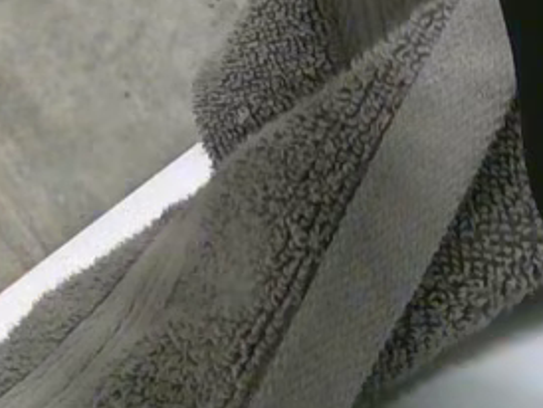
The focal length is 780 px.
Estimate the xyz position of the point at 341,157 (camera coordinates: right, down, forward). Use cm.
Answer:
(1.4, -0.9, 15.4)

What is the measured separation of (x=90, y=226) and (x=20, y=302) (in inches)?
3.04

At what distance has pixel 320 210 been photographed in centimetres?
15.2

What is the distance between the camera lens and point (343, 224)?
15.0cm

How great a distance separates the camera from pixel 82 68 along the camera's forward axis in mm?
504

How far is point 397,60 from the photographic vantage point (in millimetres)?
158

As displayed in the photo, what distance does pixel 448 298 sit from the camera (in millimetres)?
159

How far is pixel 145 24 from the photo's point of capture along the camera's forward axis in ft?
1.731

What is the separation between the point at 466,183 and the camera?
0.486 ft

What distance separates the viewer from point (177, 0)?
1.775 ft

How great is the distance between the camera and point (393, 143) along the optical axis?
0.151 meters

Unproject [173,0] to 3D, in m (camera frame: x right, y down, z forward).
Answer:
(-0.070, -0.144, 0.539)

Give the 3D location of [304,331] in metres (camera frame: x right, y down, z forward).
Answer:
(0.006, 0.023, 0.148)
